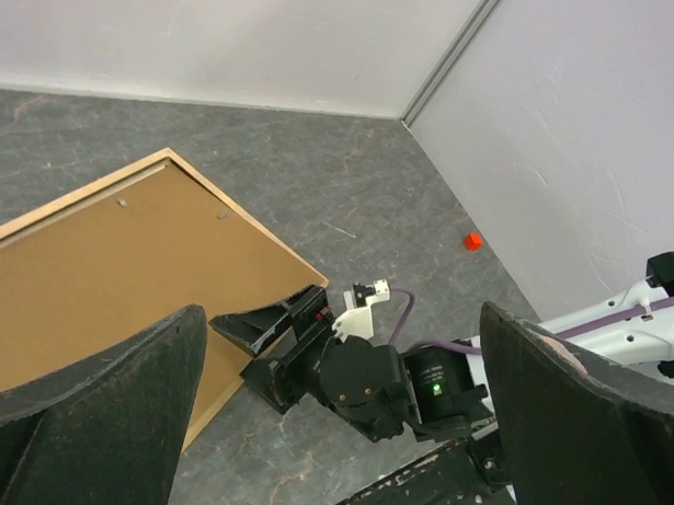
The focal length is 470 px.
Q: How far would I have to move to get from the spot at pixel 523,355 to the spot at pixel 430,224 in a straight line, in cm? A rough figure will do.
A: 89
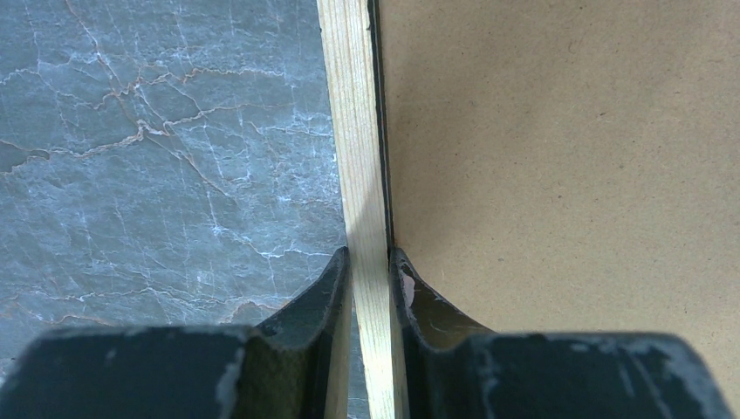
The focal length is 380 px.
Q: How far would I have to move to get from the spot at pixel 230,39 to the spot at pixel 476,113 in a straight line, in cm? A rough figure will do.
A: 9
